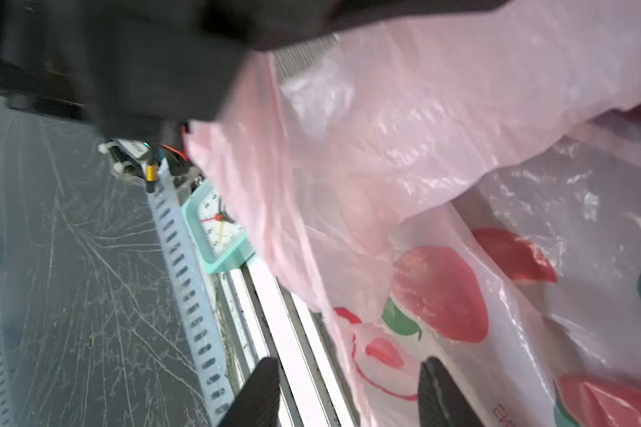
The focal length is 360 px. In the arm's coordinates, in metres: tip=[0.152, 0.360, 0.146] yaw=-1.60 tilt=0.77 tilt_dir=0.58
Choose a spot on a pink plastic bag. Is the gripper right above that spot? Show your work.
Pink plastic bag: at (639, 354)
Where the gripper would land: (464, 300)
Gap right in the picture ≈ 0.076 m
Gap up in the picture ≈ -0.019 m
Picture right, in the arm's axes = (cos(yaw), sin(yaw)) = (cos(-1.60), sin(-1.60)) = (-0.029, -1.000)
Picture up, in the arm's axes = (-sin(yaw), cos(yaw)) = (1.000, -0.029)
Move = gap right × picture right + gap up × picture up = 0.076 × (-0.029, -1.000) + (-0.019) × (1.000, -0.029) = (-0.021, -0.075) m
Goal = tip + move = (0.152, 0.360) + (-0.021, -0.075) = (0.131, 0.285) m
Length of the move = √((-0.021)² + (-0.075)²) = 0.078 m
Lined up (within 0.02 m)? 0.078 ≥ 0.02, so no
